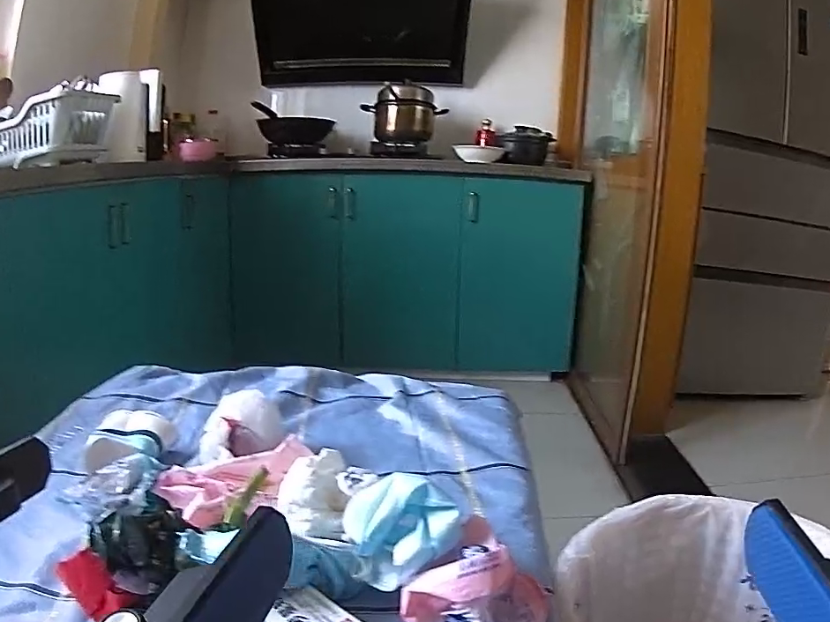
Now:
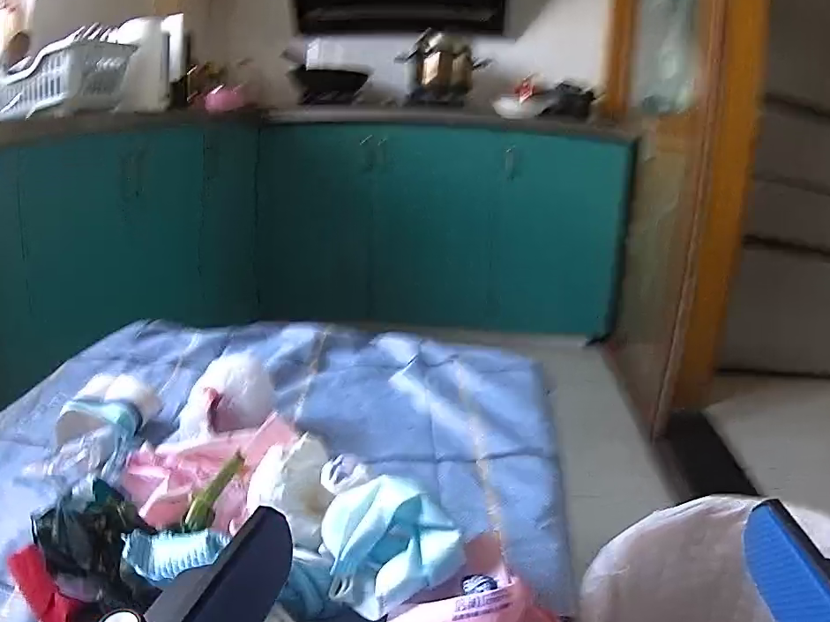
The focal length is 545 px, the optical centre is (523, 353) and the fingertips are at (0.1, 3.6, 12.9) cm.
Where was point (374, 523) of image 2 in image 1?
[390, 509]
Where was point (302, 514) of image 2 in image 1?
[325, 512]
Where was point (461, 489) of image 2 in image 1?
[450, 496]
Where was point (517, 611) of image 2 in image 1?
[506, 572]
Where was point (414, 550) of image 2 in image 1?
[422, 527]
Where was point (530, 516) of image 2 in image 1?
[509, 514]
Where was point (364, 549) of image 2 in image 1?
[381, 534]
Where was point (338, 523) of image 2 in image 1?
[358, 514]
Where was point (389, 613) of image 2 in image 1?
[404, 581]
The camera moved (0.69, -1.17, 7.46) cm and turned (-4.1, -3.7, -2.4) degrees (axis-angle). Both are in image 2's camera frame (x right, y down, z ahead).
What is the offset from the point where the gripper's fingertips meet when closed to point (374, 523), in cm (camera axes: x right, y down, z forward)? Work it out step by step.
Same point in image 1: (390, 509)
Lens distortion: small
Corrected for the turn = (390, 509) rotated by (4.1, 3.7, 2.4) degrees = (423, 461)
Shift in y = 461 - 523 = -62 px
Pixels from centre = 461 - 353 = 108 px
Depth = (focal length * move down - pixels from centre * move ahead) / shift = (545 * (-1.17) - 108 * 7.46) / (-62) = (-637.65 - 805.68) / (-62) = -1443.33 / (-62) = 23.3 cm
Right of the camera ≈ -6.8 cm
Down from the camera ≈ 7.7 cm
Offset = (right, down, depth) - fingertips = (-6.8, 7.7, 23.3) - (0.1, 3.6, 12.9) = (-6.9, 4.1, 10.4) cm
Would closing now pinch that exact spot? no
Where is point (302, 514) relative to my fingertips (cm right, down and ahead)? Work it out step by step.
Same point in image 1: (325, 512)
Lens distortion: significant, but it mostly cancels in the depth
Corrected for the turn = (325, 512) rotated by (4.1, 3.7, 2.4) degrees = (362, 460)
Shift in x = 362 - 302 = 60 px
Pixels from centre = 362 - 523 = -161 px
Depth = (focal length * move right - pixels from centre * move ahead) / shift = (545 * 0.69 - (-161) * 7.46) / 60 = (376.05 - (-1201.06)) / 60 = 1577.11 / 60 = 26.3 cm
Right of the camera ≈ -11.7 cm
Down from the camera ≈ 8.6 cm
Offset = (right, down, depth) - fingertips = (-11.7, 8.6, 26.3) - (0.1, 3.6, 12.9) = (-11.8, 5.0, 13.4) cm
Would closing now pinch that exact spot? no
